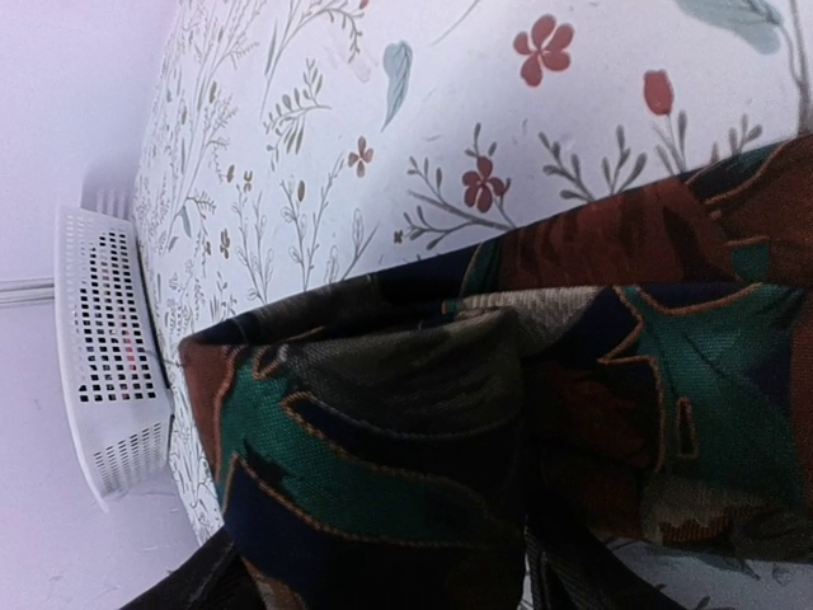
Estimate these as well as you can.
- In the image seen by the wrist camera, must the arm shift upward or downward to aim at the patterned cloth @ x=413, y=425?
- Up
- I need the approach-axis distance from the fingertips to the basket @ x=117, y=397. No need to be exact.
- 20cm
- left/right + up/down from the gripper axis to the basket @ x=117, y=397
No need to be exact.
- Left 26cm, then down 14cm
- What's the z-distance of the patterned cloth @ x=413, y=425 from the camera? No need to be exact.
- 5cm
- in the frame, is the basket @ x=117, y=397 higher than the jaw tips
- Yes
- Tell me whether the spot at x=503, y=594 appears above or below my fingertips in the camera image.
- Below
